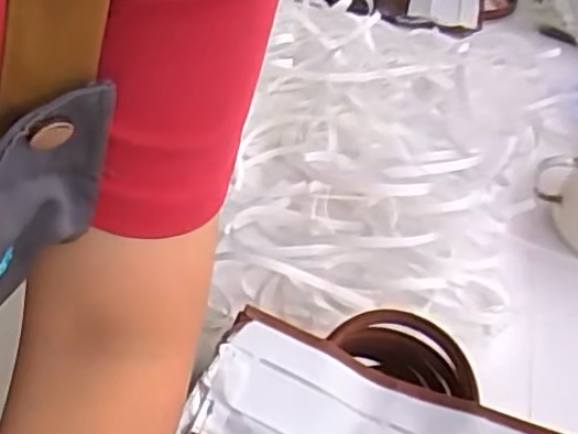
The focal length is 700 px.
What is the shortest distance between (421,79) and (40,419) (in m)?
0.64

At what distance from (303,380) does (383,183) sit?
228 millimetres

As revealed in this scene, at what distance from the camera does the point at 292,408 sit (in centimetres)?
46.2

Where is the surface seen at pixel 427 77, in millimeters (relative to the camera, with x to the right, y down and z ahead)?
(139, -146, 831)

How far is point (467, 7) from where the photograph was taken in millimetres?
1138

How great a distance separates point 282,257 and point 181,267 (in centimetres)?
31.7

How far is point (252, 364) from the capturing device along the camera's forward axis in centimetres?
46.6

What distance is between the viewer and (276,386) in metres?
0.46

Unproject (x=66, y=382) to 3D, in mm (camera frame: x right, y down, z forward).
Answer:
(-92, 69, 276)

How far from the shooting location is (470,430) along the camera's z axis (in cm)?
48.0

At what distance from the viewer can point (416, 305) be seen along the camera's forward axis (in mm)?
617

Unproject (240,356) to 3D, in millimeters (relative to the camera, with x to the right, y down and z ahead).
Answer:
(-34, 93, 467)

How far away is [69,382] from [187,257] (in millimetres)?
72

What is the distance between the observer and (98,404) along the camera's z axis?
0.908ft

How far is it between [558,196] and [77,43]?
0.67 metres

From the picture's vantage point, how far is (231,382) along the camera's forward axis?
45.6 cm

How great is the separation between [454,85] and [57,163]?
25.75 inches

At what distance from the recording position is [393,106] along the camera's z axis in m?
0.86
